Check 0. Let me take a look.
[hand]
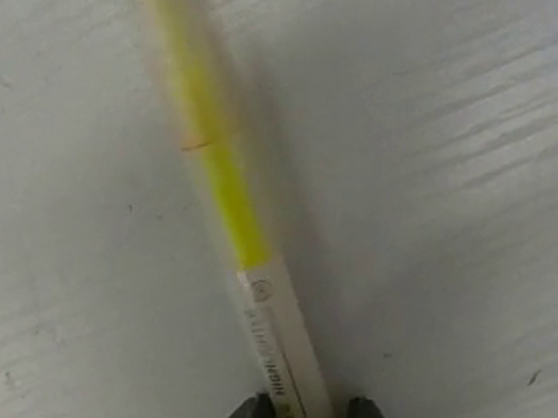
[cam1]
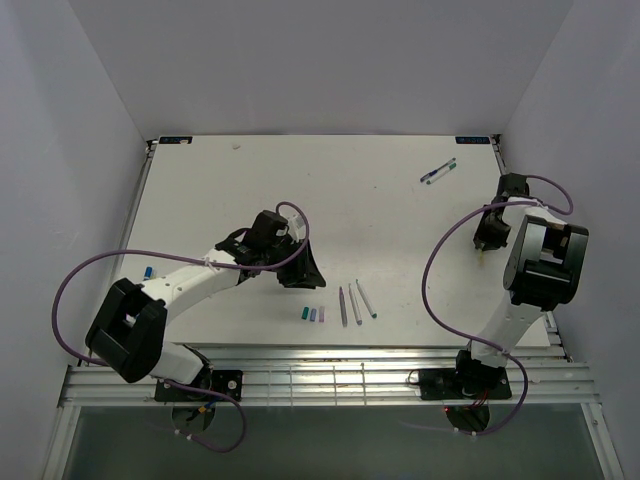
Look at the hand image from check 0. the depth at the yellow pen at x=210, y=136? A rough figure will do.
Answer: About 5 in
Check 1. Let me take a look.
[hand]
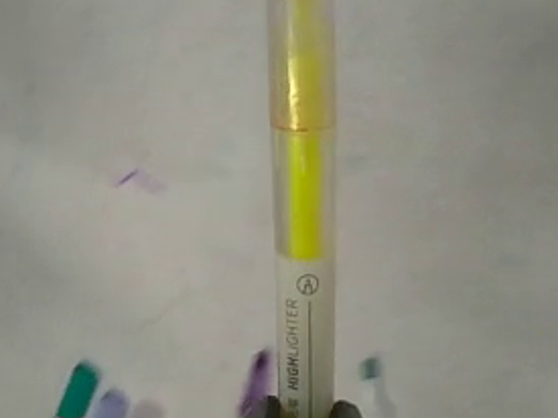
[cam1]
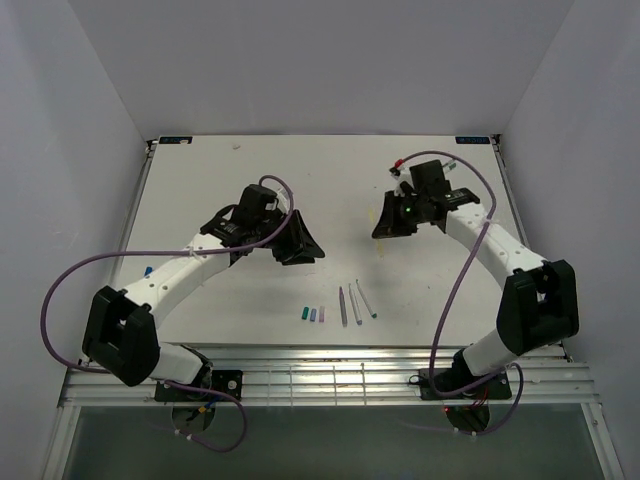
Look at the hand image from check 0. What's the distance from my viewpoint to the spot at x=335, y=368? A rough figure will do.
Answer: About 6 in
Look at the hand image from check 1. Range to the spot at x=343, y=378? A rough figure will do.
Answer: About 12 in
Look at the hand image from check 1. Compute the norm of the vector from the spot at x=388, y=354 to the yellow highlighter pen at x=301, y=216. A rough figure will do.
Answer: About 7 in
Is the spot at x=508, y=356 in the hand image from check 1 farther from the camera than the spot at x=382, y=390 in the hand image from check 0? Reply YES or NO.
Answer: YES
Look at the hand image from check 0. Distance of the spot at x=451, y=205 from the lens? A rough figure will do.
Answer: About 5 in
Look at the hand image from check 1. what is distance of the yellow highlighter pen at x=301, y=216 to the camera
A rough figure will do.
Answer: About 5 in
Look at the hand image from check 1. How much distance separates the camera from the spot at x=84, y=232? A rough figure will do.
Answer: About 14 in
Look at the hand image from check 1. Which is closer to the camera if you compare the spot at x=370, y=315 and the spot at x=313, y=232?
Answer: The spot at x=313, y=232
